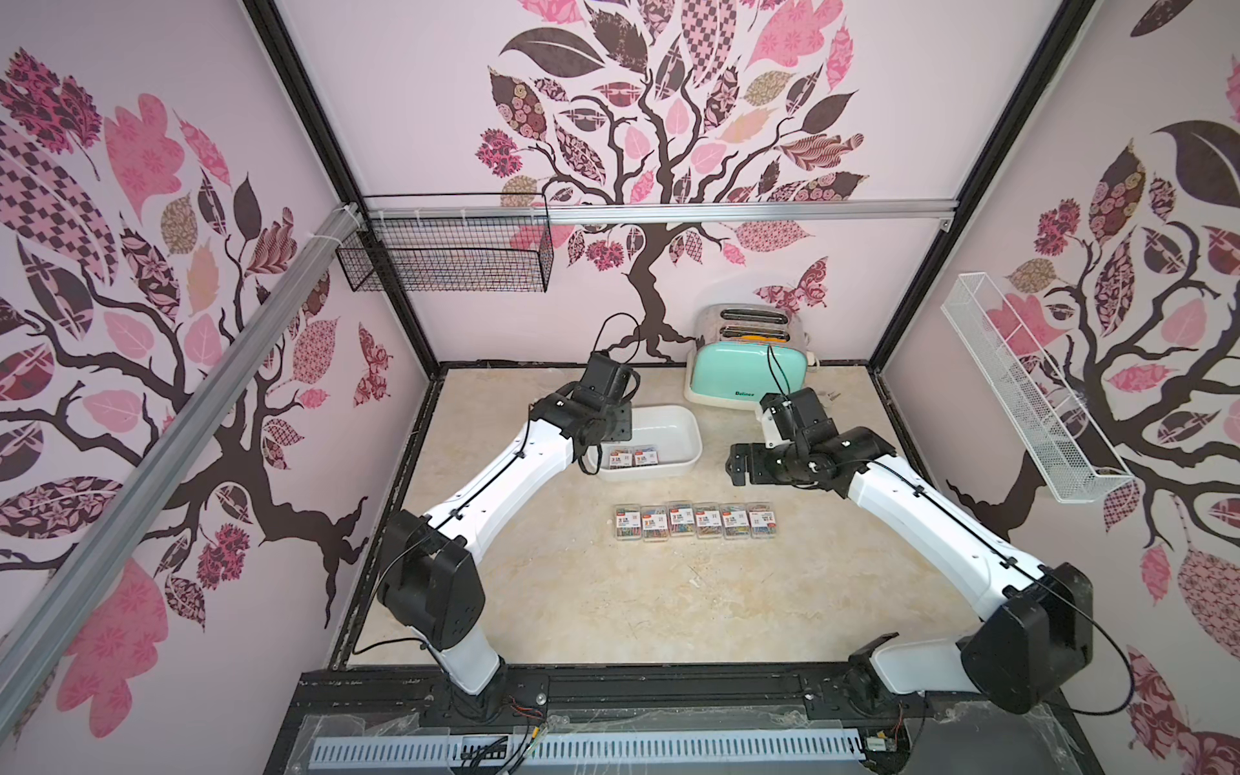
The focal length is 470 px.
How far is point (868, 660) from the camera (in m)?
0.66
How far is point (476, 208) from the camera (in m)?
0.94
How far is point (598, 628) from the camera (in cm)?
83.0
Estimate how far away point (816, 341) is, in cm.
121.1
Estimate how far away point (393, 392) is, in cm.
107.9
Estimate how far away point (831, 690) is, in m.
0.75
